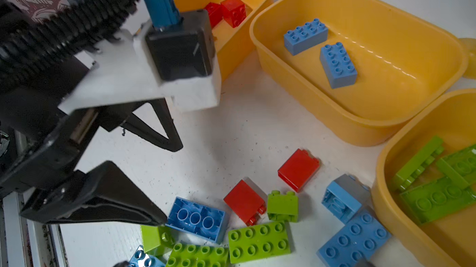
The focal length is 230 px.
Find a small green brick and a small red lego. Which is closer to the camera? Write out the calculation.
Small green brick: at (259, 242), depth ≈ 24.3 cm
Small red lego: at (300, 167), depth ≈ 26.9 cm
Compare the depths: 24.3 < 26.9
Closer: small green brick
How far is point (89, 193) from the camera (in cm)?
13.3
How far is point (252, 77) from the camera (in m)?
0.373
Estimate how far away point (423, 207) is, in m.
0.229
